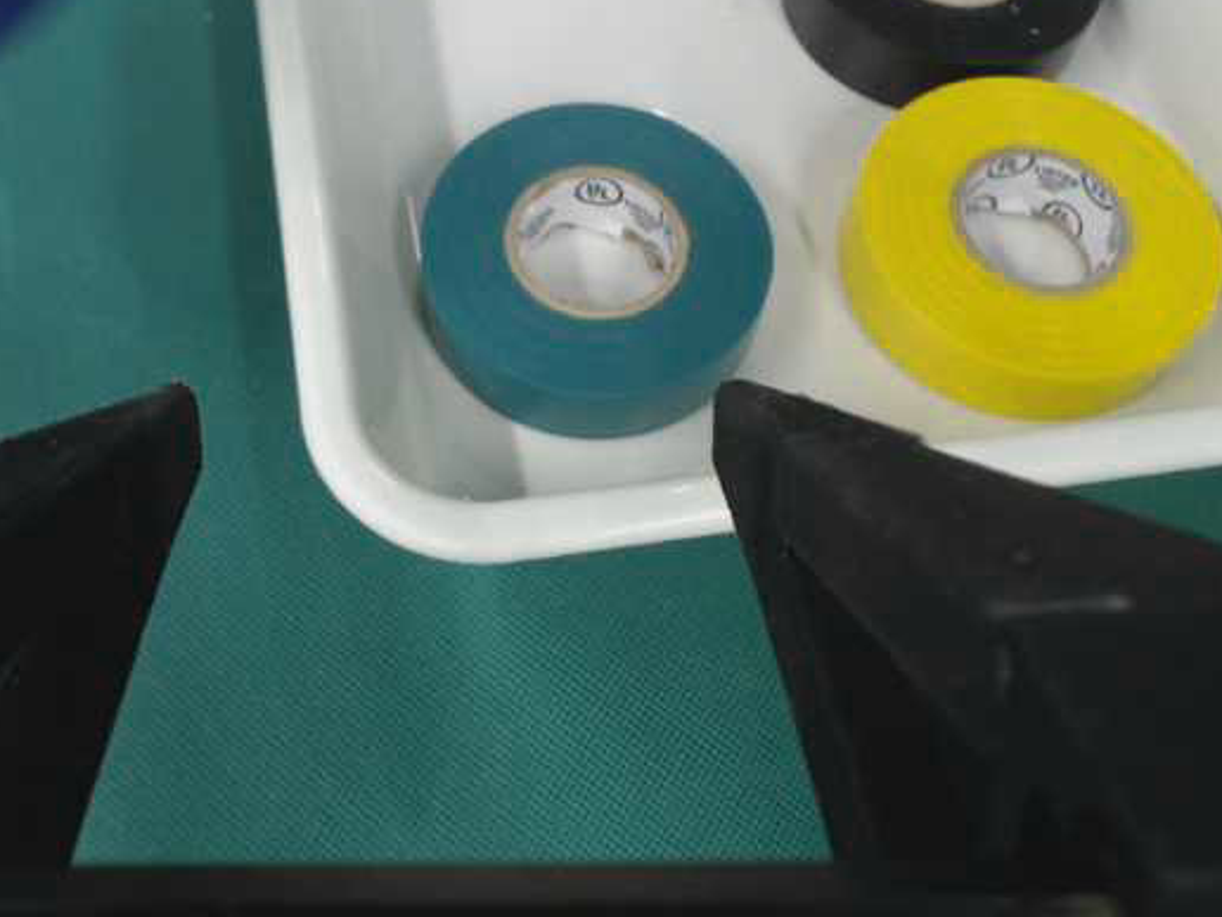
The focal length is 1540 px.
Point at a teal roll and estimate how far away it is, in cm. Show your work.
Position in the image: (571, 366)
Endpoints: (422, 271), (770, 271)
Span in the image = 770 - 422 = 348 px
Actual span ≈ 7.0 cm
Depth = focal length * actual span / span in the image = 1540 * 7.0 / 348 = 31.0 cm
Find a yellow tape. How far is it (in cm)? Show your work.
Position in the image: (1002, 347)
Endpoints: (866, 169), (1196, 334)
Span in the image = sqrt((1196 - 866)^2 + (334 - 169)^2) = 369 px
Actual span ≈ 7.2 cm
Depth = focal length * actual span / span in the image = 1540 * 7.2 / 369 = 30.0 cm
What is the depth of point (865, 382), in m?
0.32
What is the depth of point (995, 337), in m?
0.30
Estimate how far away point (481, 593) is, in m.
0.29
